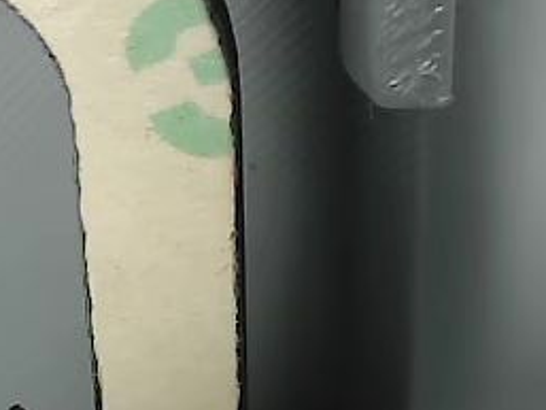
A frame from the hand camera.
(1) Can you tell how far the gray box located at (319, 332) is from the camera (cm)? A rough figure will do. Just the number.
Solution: 15
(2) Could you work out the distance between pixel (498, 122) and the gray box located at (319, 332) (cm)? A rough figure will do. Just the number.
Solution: 6
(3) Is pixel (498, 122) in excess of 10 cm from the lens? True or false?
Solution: true
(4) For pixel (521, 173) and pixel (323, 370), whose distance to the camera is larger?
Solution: pixel (521, 173)
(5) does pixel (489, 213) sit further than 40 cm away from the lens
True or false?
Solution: false
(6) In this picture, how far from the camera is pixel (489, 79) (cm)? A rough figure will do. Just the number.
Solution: 19
